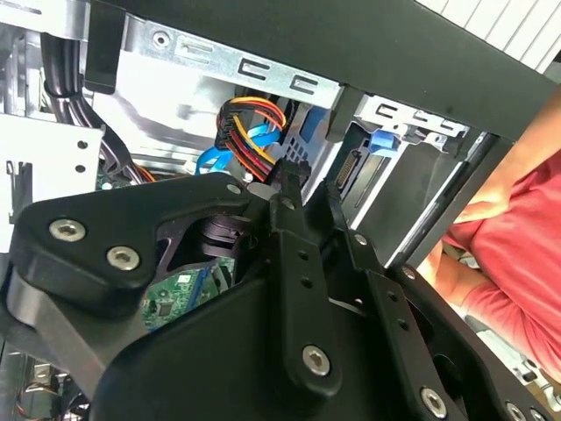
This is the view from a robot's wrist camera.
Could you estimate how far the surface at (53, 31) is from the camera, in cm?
9.8

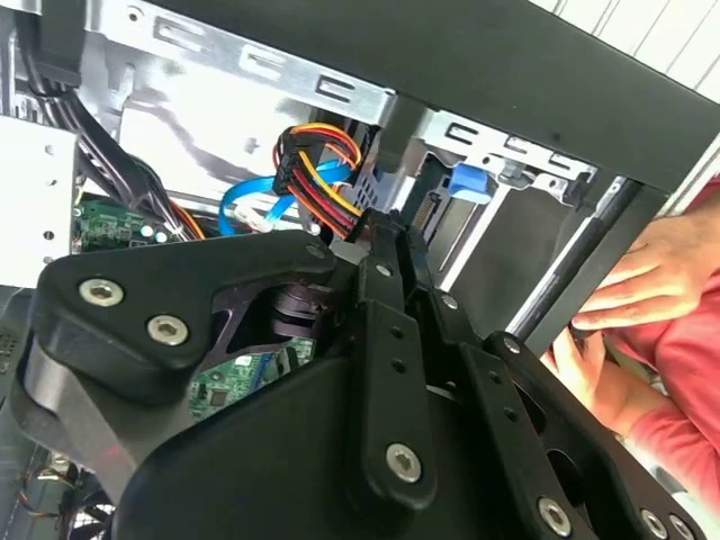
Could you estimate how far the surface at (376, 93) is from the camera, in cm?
13.7

